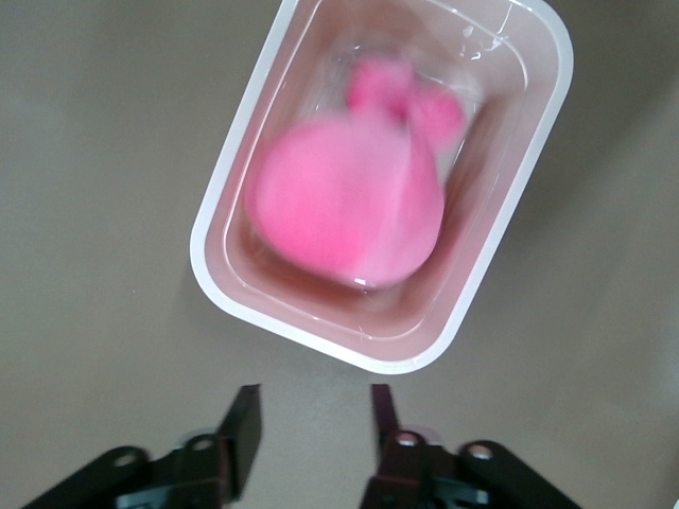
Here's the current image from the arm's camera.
The surface at [207, 227] and the surface at [66, 135] sit about 26.2 centimetres from each other.
Looking at the surface at [207, 227] and the surface at [505, 335], the camera sits closer to the surface at [207, 227].
From the viewpoint of this photo, the surface at [653, 445] is 51.5 centimetres away.
The distance from the surface at [462, 234] to the surface at [653, 445] is 40.5 centimetres.
The surface at [505, 335] lies at a distance from the surface at [119, 388] of about 47.5 centimetres.
Weighing the surface at [462, 234] against the surface at [581, 158] for camera distance, the nearer is the surface at [462, 234].
In camera coordinates, the surface at [119, 388] has a depth of 49.7 centimetres.
